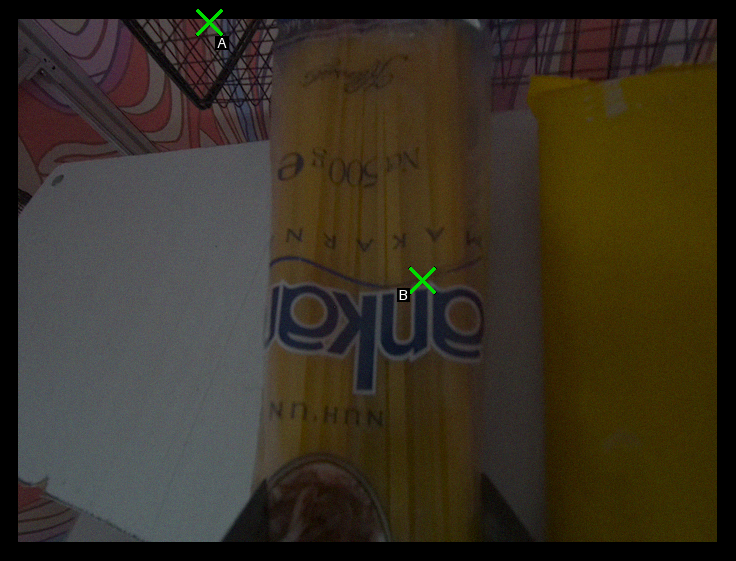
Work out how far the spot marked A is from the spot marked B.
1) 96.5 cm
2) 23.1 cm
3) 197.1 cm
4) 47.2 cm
4
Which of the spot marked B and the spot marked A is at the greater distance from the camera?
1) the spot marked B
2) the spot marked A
2
